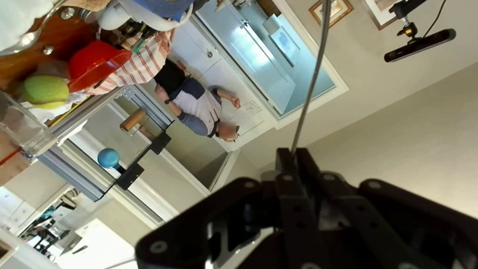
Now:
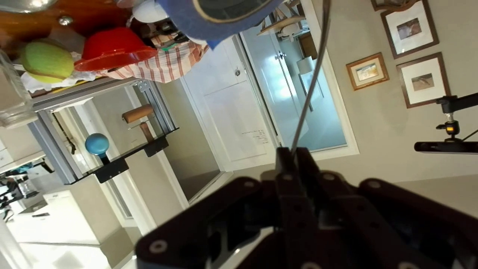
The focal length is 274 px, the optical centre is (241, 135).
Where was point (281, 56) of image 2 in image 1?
[246, 24]
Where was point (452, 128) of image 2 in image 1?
[410, 30]
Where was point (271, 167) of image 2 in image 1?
[273, 132]
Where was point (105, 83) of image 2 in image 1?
[94, 102]
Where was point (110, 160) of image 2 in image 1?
[125, 168]
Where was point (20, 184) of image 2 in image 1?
[50, 229]
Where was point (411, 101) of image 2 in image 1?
[381, 22]
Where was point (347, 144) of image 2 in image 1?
[336, 85]
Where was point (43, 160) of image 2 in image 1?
[61, 200]
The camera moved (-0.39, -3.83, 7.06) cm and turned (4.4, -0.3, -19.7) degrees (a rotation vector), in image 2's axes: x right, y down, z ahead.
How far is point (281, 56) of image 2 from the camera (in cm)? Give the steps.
Same point in image 1: (246, 24)
Lens distortion: small
Corrected for the turn = (246, 24) rotated by (-4.4, 0.3, 19.7) degrees = (280, 55)
Disparity in x = 280 - 281 = -1 px, too small to triangulate
Estimated depth ≈ 360.1 cm
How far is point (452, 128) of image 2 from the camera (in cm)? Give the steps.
Same point in image 1: (410, 30)
Lens distortion: small
Corrected for the turn = (410, 30) rotated by (-4.4, 0.3, 19.7) degrees = (431, 114)
Disparity in x = 431 - 452 = -21 px
Pixels from centre = 431 - 241 = 190 px
Depth = (focal length · move right - pixels from centre · move ahead) / disparity = (274 · (-0.39) - 190 · 7.06) / (-21) = (-106.86 - 1341.4) / (-21) = -1448.26 / (-21) = 69.0 cm
